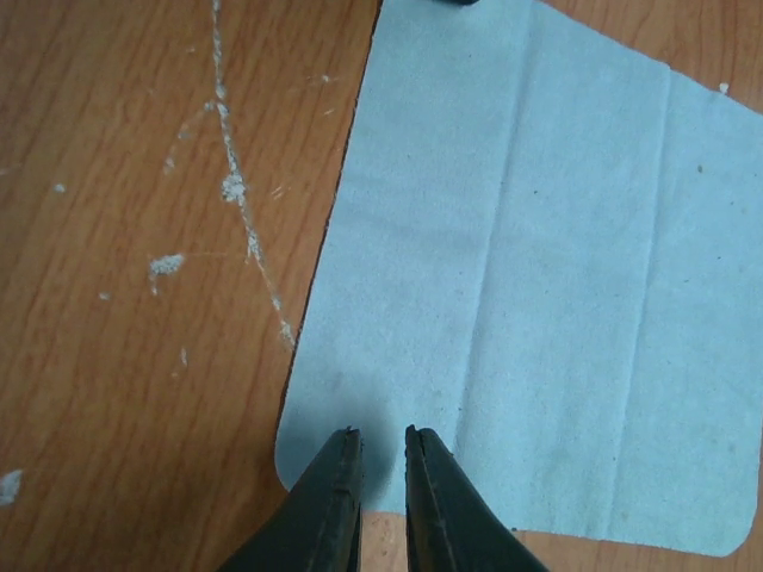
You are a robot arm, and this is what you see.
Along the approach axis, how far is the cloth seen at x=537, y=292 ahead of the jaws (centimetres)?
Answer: The cloth seen at x=537, y=292: 3.7 centimetres.
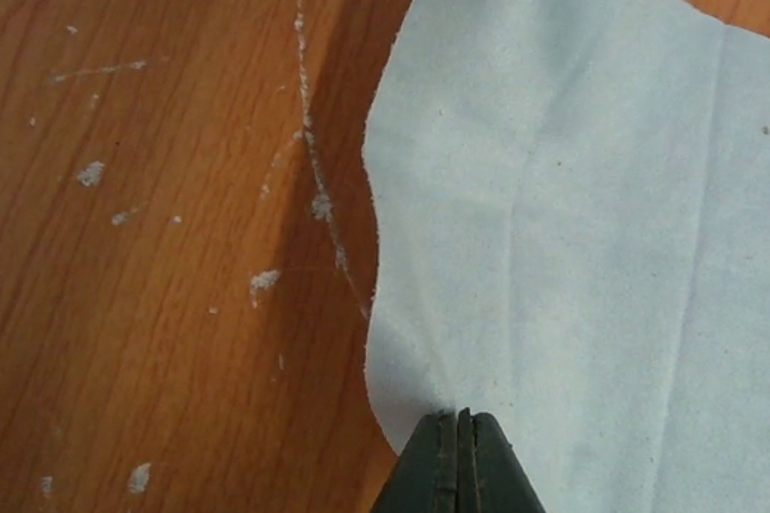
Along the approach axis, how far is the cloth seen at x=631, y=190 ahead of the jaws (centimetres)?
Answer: The cloth seen at x=631, y=190: 6.3 centimetres.
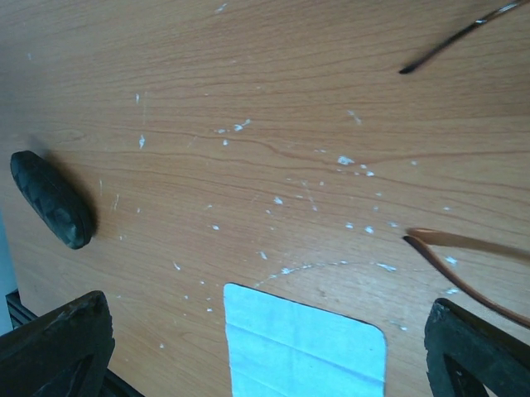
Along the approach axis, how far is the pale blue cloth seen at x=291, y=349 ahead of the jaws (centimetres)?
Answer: The pale blue cloth seen at x=291, y=349: 9.7 centimetres.
